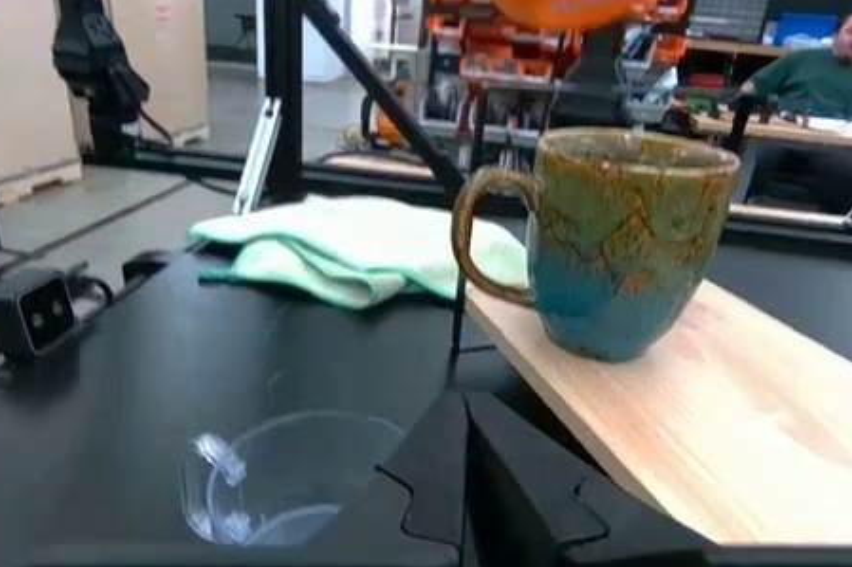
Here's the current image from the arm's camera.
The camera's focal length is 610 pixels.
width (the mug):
13cm.
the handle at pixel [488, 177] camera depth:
31cm.
